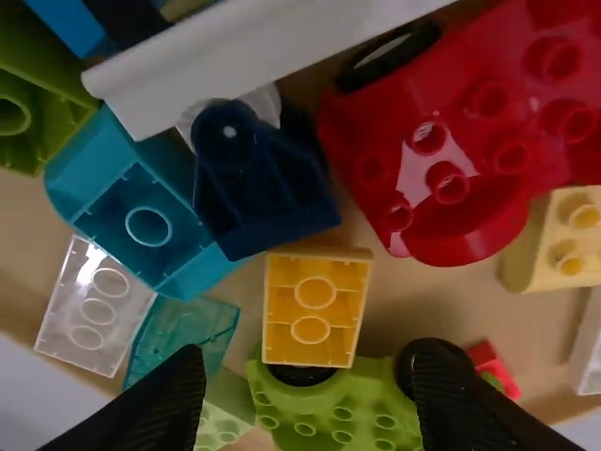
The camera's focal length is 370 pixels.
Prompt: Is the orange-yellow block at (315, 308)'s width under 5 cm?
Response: Yes.

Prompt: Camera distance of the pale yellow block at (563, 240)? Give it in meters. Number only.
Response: 0.110

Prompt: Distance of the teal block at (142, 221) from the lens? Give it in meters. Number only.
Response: 0.102

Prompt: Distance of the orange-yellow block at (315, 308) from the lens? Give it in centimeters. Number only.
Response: 12.1

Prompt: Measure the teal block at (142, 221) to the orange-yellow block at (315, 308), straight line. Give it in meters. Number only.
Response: 0.059

